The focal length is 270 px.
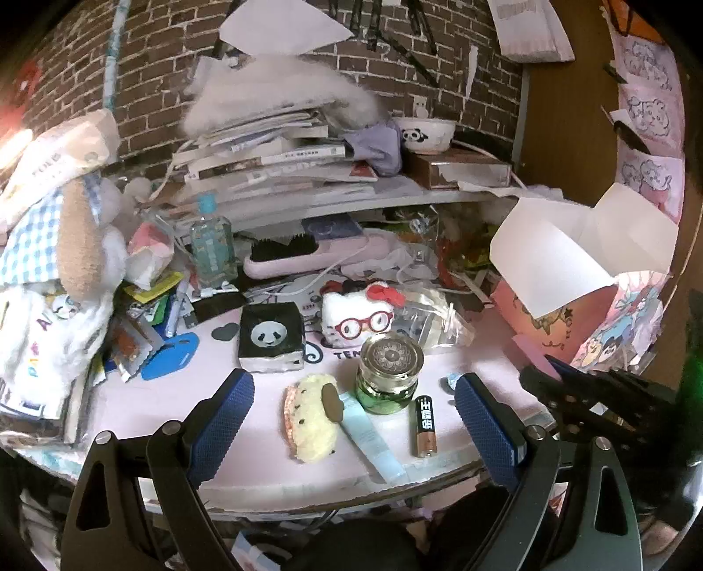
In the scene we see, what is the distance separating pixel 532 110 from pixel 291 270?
2.697 ft

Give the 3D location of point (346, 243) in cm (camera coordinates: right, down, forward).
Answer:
(-0.6, -7.2, 34.7)

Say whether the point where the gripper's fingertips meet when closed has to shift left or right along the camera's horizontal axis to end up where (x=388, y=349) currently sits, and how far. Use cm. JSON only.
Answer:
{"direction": "right", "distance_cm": 2.6}

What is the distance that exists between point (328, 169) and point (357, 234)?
10.5 centimetres

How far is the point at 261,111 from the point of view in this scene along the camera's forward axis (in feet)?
1.157

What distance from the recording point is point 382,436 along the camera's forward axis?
17.6cm

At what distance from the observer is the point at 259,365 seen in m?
0.207

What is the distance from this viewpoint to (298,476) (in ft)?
0.490

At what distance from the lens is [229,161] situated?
1.107 feet

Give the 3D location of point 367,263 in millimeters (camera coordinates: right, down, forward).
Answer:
(22, -47, 349)

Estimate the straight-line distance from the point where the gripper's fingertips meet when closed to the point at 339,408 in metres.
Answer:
0.057

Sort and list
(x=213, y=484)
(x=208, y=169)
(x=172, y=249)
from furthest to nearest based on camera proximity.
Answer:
(x=208, y=169) > (x=172, y=249) > (x=213, y=484)

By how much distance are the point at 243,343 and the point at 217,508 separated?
13.7 centimetres

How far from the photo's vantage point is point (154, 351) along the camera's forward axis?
203mm

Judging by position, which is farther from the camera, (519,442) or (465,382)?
(465,382)

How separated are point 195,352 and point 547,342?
1.139 feet

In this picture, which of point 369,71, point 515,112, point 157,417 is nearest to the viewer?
point 157,417

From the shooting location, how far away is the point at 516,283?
0.652 ft

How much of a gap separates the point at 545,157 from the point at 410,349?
0.749m

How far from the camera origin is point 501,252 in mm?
233

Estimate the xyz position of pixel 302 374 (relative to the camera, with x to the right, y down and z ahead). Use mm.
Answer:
(-41, 63, 219)

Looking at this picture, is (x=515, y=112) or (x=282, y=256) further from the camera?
(x=515, y=112)

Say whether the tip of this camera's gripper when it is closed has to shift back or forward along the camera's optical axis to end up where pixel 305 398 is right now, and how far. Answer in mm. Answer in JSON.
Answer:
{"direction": "forward", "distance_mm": 44}

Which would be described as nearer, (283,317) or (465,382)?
(465,382)

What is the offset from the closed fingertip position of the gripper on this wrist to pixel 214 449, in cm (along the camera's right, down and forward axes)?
(-4.5, 1.5, -6.0)

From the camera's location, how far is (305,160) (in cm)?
34.8

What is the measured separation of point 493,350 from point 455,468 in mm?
136
